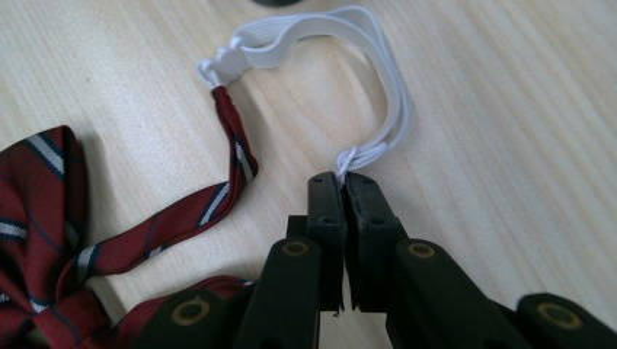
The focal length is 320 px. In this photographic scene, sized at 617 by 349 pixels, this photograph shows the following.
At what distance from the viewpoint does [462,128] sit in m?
0.116

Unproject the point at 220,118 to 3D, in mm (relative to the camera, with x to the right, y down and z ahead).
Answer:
(-32, -21, 116)

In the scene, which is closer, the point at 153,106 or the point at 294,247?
the point at 294,247

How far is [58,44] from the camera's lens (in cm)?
12.0

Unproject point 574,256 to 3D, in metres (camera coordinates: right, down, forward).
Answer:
(0.096, 0.030, 0.114)

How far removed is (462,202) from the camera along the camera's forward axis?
11.5 centimetres

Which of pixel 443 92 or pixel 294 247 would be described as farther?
pixel 443 92

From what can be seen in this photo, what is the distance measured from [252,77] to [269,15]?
0.080ft

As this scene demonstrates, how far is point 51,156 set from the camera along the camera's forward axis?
0.107 m

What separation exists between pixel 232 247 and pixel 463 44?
11.4 centimetres

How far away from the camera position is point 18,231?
0.369 feet

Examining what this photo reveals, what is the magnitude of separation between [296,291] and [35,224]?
99 millimetres

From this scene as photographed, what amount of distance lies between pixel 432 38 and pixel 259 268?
0.350ft

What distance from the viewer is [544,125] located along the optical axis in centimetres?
11.5

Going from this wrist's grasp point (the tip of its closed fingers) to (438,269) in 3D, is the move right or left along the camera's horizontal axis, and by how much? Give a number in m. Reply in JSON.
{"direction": "right", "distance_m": 0.017}

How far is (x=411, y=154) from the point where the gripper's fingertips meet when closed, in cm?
3.2

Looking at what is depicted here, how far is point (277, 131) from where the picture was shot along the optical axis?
0.118 metres

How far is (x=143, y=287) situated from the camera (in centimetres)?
11.8

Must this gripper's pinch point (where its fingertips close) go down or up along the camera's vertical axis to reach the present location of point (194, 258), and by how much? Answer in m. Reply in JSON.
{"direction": "down", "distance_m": 0.025}

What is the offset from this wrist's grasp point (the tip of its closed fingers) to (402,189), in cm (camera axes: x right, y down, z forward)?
(2.6, -0.1, 0.4)

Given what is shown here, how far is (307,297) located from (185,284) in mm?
79

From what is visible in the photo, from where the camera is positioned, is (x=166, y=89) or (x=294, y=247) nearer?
(x=294, y=247)

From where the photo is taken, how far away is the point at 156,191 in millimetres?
118

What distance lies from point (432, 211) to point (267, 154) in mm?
64

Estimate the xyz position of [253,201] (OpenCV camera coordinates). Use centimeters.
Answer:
(-2.0, 1.0, 11.7)
